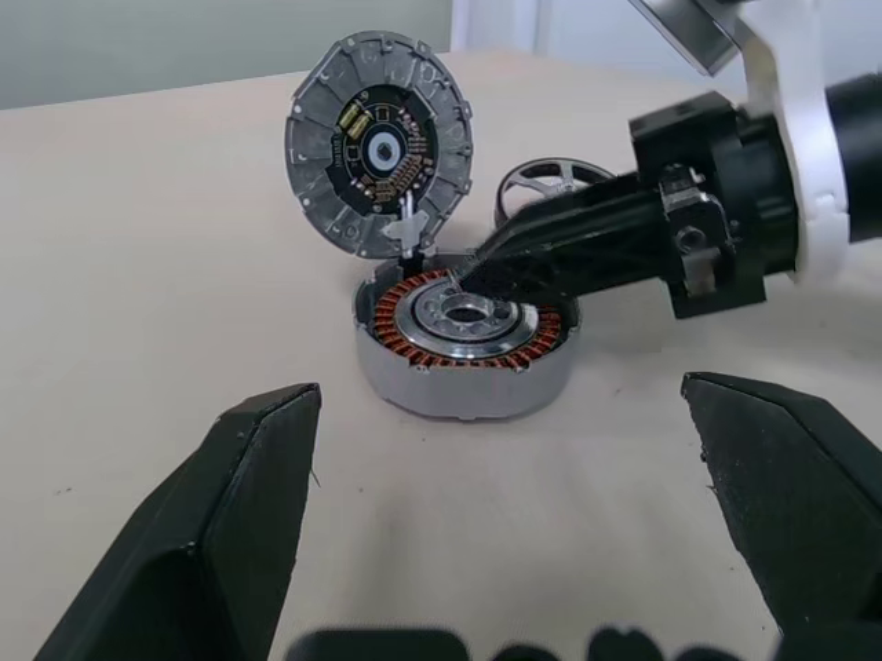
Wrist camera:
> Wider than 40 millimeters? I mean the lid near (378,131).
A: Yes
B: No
A
